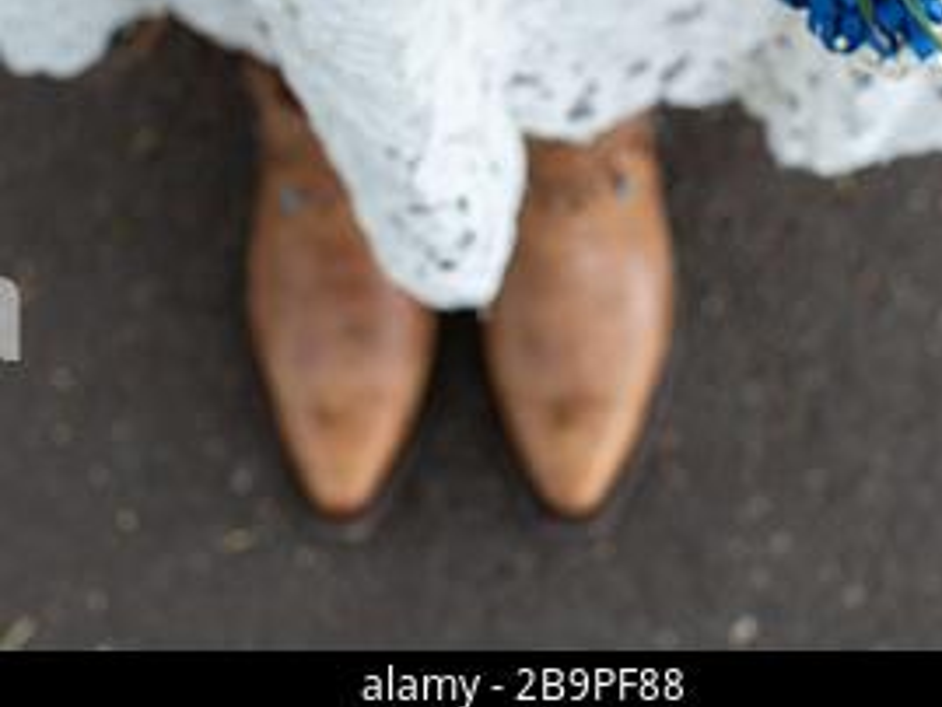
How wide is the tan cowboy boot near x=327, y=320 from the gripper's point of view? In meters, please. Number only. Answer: 0.08
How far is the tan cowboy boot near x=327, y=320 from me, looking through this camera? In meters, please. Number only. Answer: 1.56
